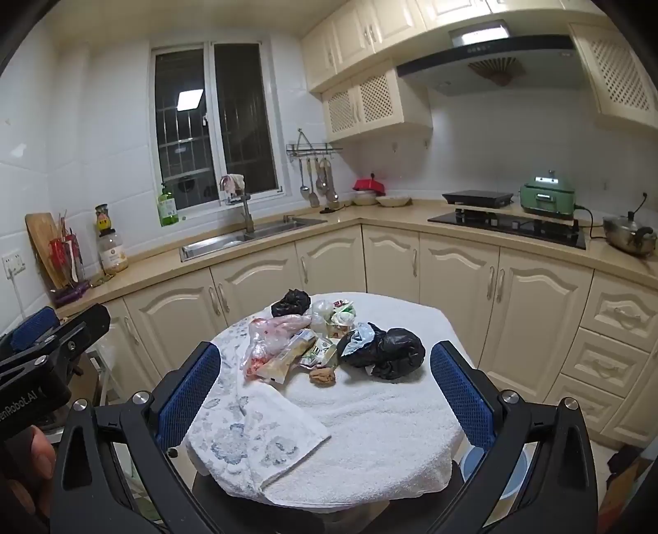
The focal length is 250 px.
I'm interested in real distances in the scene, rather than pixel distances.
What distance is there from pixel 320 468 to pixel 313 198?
5.807 ft

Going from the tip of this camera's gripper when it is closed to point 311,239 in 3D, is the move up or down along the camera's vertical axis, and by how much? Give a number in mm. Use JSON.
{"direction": "up", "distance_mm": 184}

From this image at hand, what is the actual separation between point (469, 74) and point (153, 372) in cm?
210.9

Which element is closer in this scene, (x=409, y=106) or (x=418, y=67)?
(x=418, y=67)

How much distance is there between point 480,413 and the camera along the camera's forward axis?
62mm

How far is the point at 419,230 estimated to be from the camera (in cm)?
109.3

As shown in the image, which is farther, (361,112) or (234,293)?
(361,112)

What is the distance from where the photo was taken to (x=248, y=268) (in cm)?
111.1

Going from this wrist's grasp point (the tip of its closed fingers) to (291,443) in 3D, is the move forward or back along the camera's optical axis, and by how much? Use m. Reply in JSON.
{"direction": "forward", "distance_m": 0.161}

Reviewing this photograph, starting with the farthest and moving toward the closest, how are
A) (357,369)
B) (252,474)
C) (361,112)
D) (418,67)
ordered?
(361,112)
(418,67)
(357,369)
(252,474)

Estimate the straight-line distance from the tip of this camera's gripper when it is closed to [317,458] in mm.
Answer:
251

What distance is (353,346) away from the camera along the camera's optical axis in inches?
15.04

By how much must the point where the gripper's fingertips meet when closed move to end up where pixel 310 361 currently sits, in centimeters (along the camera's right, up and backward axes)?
(-2.3, -13.0, -30.8)

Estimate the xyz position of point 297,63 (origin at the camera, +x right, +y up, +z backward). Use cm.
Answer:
(-19.5, 164.5, -152.7)

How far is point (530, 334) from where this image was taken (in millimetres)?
733

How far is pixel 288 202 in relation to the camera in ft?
5.79

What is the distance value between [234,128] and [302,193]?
701mm

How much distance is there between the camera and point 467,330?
1.01m

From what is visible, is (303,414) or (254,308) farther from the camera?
(254,308)

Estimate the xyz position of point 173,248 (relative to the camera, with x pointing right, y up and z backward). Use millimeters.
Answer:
(-903, 124, -1348)

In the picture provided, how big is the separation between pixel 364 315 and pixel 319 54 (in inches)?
73.25

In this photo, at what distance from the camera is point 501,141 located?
1029mm

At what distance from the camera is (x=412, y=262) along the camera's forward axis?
1.20 metres

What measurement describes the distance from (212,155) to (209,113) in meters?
0.33

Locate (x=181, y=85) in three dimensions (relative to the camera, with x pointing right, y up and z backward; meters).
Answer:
(-0.993, 1.294, -1.221)

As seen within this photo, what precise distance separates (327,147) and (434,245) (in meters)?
1.22

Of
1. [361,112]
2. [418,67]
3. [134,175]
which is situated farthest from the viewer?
[361,112]
